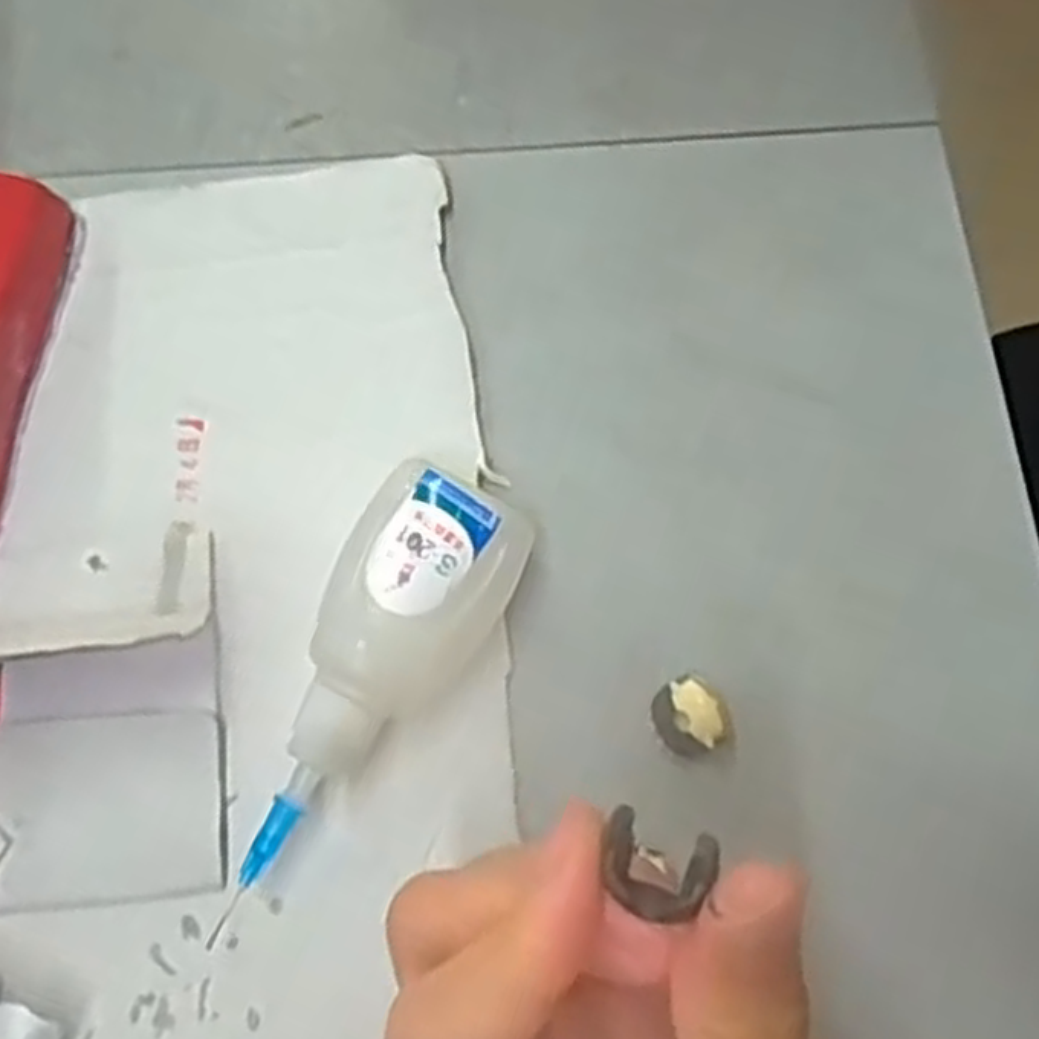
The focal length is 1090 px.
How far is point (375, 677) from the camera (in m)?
0.223
